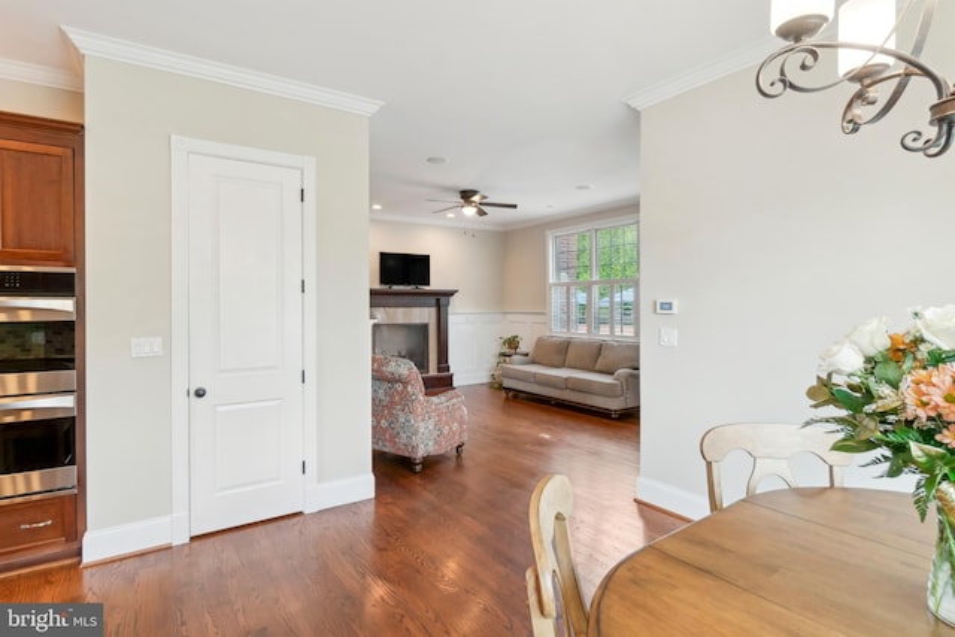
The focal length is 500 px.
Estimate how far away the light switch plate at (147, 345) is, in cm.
276.6
